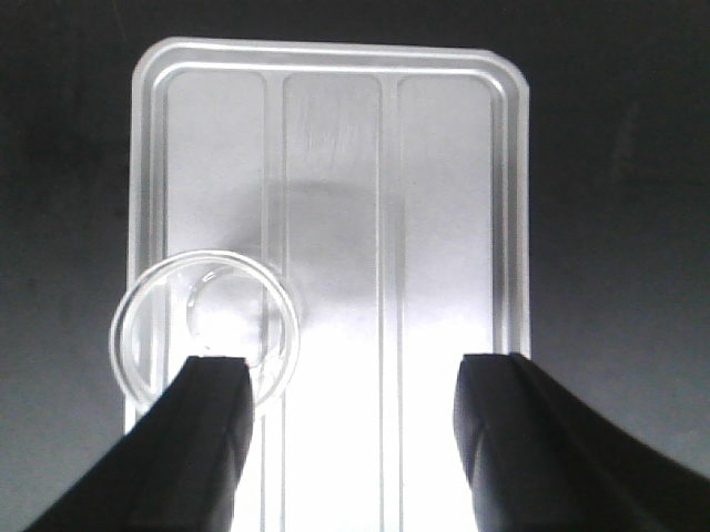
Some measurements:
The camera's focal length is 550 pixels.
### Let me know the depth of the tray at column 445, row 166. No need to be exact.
22 centimeters

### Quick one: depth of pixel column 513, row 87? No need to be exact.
22 centimeters

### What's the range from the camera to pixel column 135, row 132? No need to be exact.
21 centimeters

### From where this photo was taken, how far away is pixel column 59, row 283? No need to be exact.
21 centimeters

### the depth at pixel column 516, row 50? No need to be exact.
23 centimeters

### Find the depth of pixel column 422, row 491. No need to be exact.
21 centimeters

